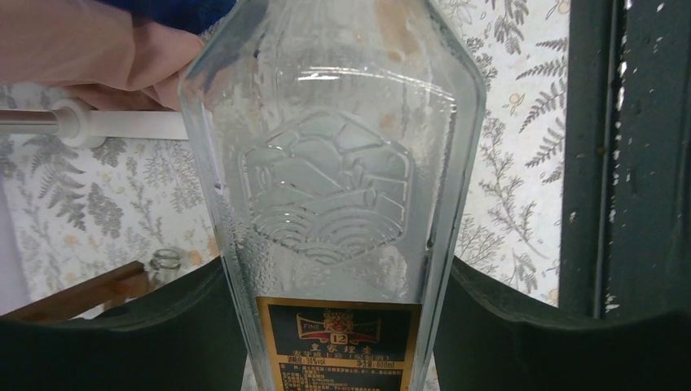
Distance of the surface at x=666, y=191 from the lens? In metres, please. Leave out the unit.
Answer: 0.269
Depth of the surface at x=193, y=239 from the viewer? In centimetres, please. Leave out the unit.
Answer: 41.4
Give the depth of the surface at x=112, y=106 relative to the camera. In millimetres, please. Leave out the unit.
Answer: 391
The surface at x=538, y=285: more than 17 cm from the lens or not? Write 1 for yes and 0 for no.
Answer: 1
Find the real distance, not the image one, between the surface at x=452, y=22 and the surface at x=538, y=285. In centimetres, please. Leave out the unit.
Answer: 24.1
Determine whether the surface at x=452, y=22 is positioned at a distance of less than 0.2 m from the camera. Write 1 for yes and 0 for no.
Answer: 0
